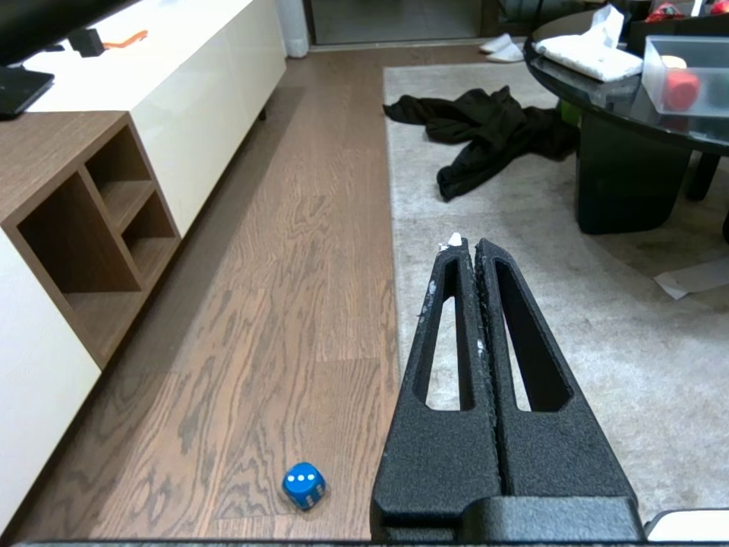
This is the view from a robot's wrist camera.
How much jaw opening does the blue die require? (Unit: cm) Answer: 6.7
I want to know how far the blue die is from the camera. (Unit: cm) Answer: 72.0
